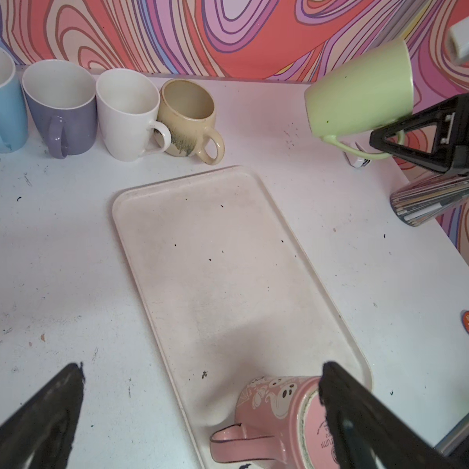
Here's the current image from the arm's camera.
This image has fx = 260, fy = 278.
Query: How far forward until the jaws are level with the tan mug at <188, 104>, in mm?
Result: 414 millimetres
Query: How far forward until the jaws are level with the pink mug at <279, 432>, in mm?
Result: 66 millimetres
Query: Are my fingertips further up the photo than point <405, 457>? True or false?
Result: true
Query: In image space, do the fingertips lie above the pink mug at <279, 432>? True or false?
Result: true
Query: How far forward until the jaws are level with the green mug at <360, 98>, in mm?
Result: 256 millimetres
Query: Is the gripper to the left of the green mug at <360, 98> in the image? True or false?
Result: true
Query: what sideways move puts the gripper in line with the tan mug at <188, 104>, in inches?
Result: 0.7 inches to the left
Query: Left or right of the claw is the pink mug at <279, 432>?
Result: right
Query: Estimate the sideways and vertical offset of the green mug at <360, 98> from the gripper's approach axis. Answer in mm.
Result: 178 millimetres to the right / 79 millimetres up
